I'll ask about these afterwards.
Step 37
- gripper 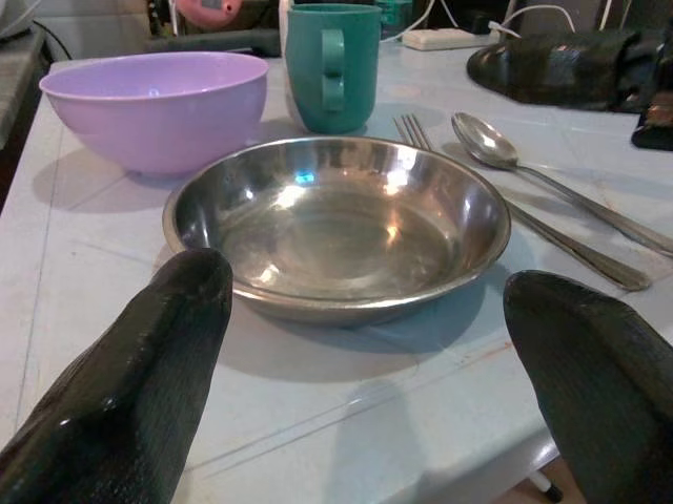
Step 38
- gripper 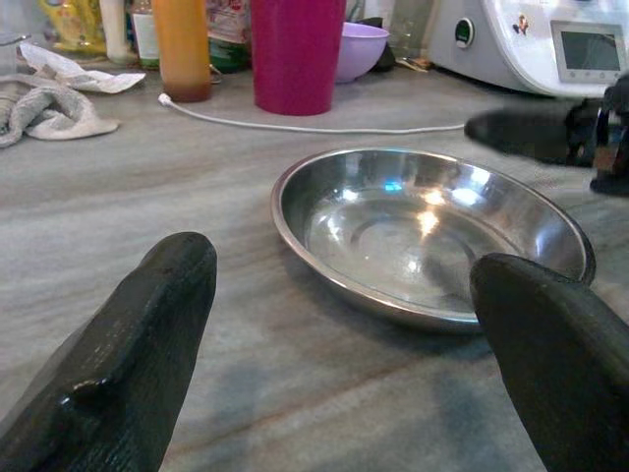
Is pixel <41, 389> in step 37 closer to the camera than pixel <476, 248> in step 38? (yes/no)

yes

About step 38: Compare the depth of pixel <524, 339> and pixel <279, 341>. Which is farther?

pixel <279, 341>

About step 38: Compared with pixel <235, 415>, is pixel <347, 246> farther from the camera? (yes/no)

yes

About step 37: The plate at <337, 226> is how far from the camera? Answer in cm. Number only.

23.4

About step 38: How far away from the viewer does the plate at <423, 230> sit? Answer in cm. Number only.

22.7

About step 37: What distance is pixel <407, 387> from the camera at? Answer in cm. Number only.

15.4

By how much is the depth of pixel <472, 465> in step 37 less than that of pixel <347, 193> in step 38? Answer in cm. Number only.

11.8

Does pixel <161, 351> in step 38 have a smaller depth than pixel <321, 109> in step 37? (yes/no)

yes

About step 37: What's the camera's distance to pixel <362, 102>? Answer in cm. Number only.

33.6

